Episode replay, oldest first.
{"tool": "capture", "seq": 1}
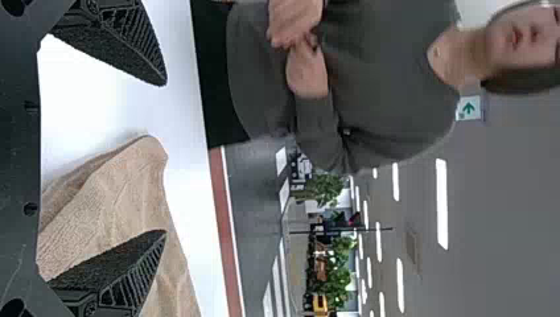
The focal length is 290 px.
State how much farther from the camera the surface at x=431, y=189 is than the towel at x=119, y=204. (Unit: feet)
The gap is 13.6 feet.

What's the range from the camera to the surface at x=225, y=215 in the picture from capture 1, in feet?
Roughly 10.0 feet from the viewpoint.

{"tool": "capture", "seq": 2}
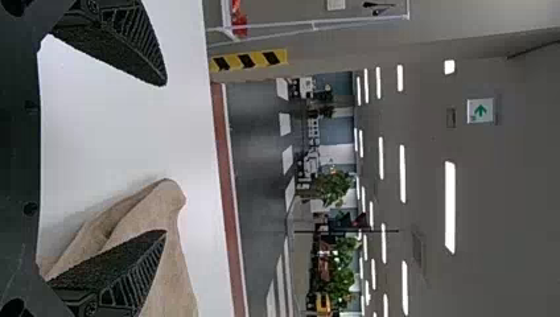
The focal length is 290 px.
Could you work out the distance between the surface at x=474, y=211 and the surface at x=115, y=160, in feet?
Around 13.0 feet.

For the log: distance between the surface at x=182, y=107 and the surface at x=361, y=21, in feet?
About 5.9 feet.

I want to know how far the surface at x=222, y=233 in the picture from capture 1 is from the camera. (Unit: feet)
Estimated at 9.5 feet.

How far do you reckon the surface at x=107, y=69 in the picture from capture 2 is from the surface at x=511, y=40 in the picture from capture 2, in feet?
About 8.4 feet.

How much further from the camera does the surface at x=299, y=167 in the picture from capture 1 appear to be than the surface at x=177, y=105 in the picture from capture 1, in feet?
Around 31.4 feet, I think.

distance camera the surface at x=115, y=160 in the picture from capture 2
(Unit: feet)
Roughly 1.1 feet.

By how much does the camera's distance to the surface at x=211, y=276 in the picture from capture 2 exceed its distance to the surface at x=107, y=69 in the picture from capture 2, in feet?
Just about 0.8 feet.

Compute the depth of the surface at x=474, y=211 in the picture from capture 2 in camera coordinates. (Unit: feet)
Roughly 10.9 feet.

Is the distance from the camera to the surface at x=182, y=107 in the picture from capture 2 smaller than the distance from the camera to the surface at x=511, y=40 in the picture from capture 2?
Yep

